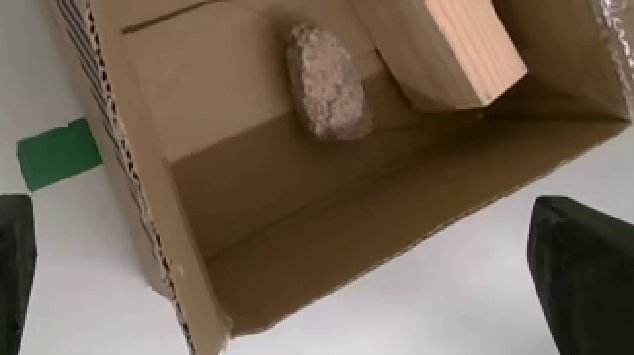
**Length of the rock?**
6.3 centimeters

**What would you say the width of the rock is?**
3.8 centimeters

**Where along the depth axis is the rock, counting from the camera?**
39.8 centimeters

